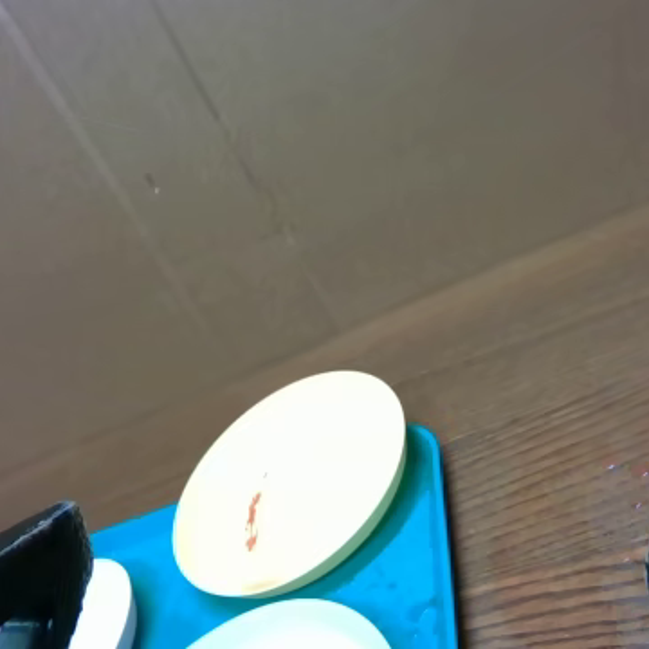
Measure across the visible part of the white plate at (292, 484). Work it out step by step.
Actual span ≈ 18.4 cm
Opposite edges: (194, 585), (391, 389)
Apparent span = sqrt((391 - 194)^2 + (585 - 389)^2) = 278 px
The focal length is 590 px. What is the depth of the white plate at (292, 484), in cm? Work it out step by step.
Distance from the camera = focal length * actual span / apparent span = 590 * 18.4 / 278 = 39.1 cm
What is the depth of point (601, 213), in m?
0.58
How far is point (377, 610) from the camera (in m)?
0.31
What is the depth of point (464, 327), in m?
0.54
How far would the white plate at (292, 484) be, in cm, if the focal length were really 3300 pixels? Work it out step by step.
Distance from the camera = focal length * actual span / apparent span = 3300 * 18.4 / 278 = 218.4 cm
